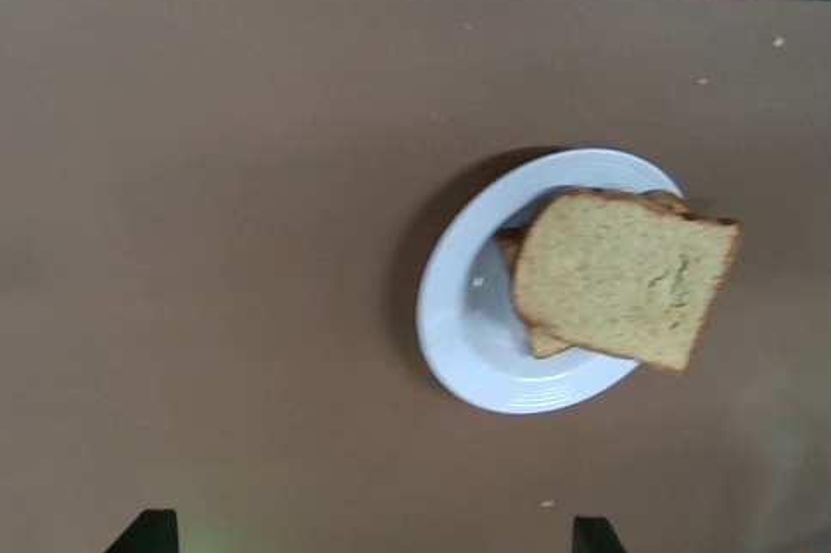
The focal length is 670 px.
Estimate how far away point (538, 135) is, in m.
0.47
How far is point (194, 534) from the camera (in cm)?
55.4
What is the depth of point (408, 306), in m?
0.50
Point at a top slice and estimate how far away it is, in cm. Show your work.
Position in the image: (617, 275)
Endpoints: (523, 245), (712, 299)
Size in the image = sqrt((712 - 523)**2 + (299 - 245)**2) = 197 px
True size ~ 13.8 cm
Depth = focal length * true size / size in the image = 670 * 13.8 / 197 = 46.9 cm
